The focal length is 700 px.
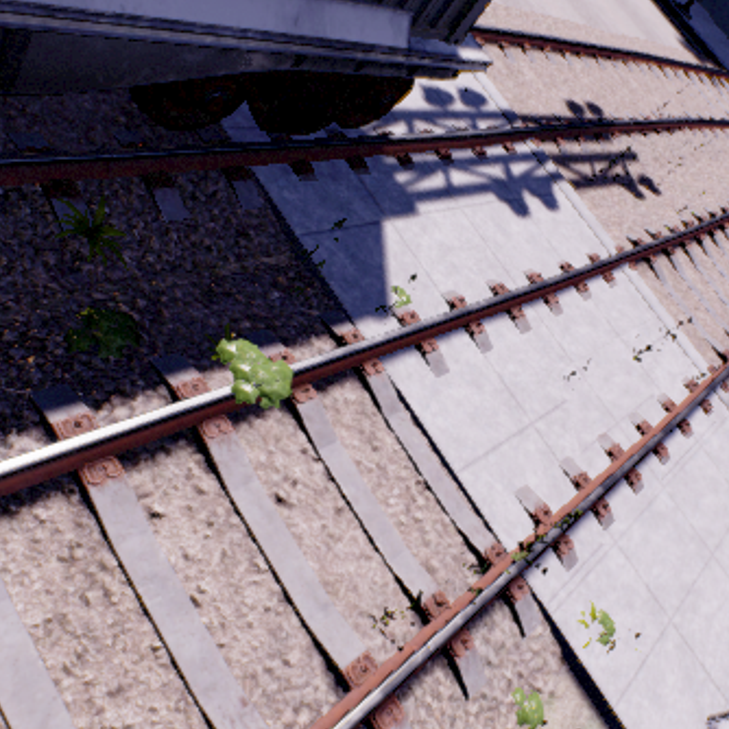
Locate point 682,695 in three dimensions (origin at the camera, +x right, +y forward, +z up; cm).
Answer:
(270, 565, -279)

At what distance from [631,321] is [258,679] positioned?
6.57 meters

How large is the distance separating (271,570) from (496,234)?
16.5ft

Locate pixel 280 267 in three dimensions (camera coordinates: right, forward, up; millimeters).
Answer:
(-686, 6130, 838)

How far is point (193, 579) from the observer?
4.24 meters

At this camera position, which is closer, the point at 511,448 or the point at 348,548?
the point at 348,548

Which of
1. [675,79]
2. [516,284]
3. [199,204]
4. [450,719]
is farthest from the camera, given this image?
[675,79]

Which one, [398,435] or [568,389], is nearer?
[398,435]

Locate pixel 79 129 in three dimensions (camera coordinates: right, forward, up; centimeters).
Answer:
(-214, 561, 180)

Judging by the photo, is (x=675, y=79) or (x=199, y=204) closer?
(x=199, y=204)

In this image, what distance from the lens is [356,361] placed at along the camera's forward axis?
5689 millimetres

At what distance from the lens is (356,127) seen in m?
7.29

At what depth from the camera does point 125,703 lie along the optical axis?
12.3 ft

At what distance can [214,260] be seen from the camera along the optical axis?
18.9ft

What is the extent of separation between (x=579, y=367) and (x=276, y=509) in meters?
4.16

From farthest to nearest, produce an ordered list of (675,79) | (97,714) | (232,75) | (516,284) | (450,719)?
(675,79) > (516,284) > (232,75) > (450,719) > (97,714)

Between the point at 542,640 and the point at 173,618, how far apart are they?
9.43ft

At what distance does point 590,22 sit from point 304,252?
45.7 feet

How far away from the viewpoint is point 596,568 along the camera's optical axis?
19.5 ft

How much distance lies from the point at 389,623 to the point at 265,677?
0.94 meters

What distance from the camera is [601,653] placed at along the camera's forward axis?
545cm

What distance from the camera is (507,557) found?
5.40 meters

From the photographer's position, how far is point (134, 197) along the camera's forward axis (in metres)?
5.56
